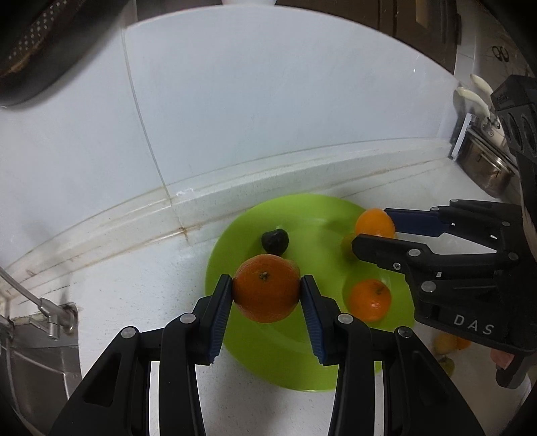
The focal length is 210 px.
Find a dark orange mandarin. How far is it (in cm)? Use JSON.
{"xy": [266, 287], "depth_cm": 9.8}
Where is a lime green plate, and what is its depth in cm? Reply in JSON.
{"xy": [285, 359], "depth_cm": 14.0}
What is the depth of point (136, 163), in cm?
17.7
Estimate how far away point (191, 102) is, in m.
0.16
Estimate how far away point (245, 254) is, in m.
0.21
